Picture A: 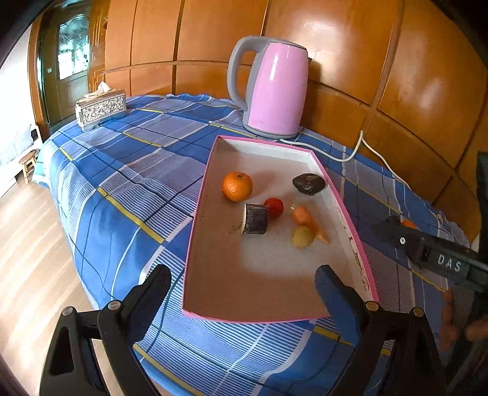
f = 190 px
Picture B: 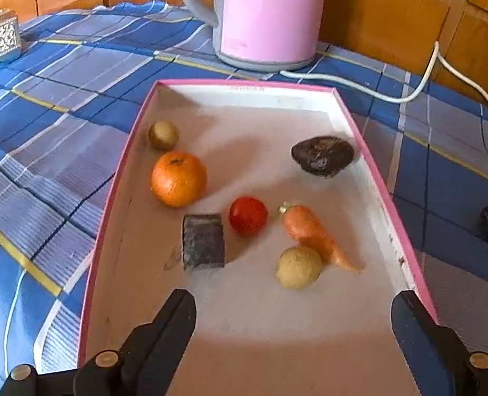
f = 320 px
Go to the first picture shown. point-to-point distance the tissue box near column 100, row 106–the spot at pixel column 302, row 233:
62.7 centimeters
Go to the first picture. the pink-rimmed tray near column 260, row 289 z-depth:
16.9 centimeters
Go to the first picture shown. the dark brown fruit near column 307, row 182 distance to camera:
26.4 centimeters
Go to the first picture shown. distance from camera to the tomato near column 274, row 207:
22.2 centimeters
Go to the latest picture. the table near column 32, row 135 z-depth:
29.4 centimeters
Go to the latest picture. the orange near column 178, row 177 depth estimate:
20.9 centimeters
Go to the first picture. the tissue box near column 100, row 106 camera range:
37.4 centimeters
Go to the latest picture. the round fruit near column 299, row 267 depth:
17.9 centimeters
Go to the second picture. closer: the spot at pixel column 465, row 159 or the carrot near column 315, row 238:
The carrot near column 315, row 238
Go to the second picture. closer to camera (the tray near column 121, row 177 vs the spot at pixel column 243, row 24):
The tray near column 121, row 177
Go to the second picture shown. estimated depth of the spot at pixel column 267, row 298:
18.6 centimeters
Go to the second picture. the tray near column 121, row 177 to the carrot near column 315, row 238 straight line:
14.0 centimeters
